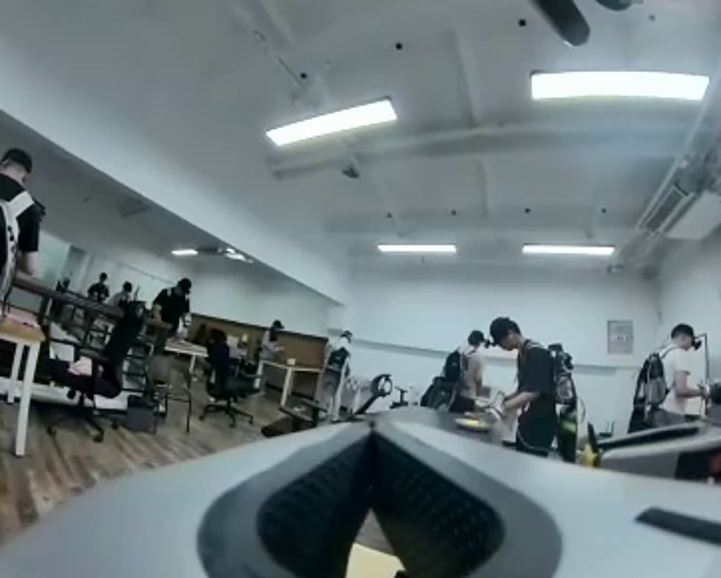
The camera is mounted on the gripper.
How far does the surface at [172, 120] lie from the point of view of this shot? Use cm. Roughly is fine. 271 cm
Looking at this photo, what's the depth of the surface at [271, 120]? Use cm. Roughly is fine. 325 cm
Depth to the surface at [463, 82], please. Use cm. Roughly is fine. 241 cm
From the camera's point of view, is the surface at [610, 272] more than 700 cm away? nope
